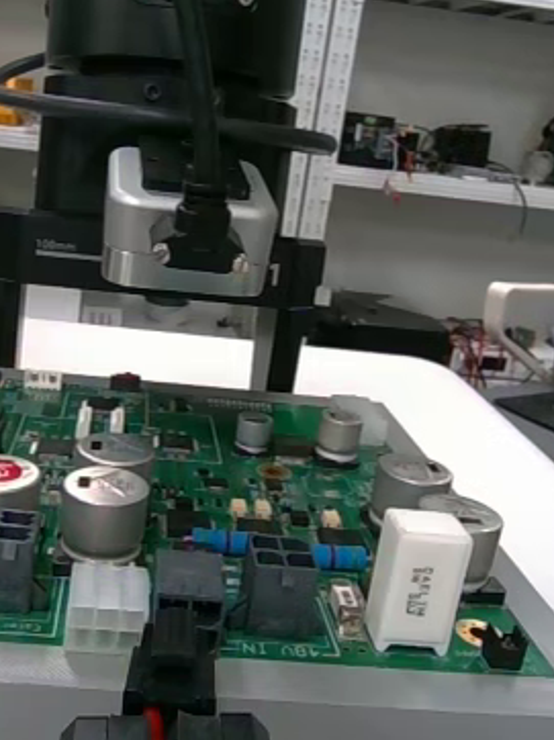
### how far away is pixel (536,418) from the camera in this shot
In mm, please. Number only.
1545

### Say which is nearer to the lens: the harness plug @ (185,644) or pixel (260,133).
harness plug @ (185,644)

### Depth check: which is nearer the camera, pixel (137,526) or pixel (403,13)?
pixel (137,526)

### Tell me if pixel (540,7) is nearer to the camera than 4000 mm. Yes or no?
Yes

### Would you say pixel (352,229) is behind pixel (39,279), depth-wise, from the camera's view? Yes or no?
Yes

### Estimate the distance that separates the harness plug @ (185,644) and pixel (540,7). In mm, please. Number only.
2619

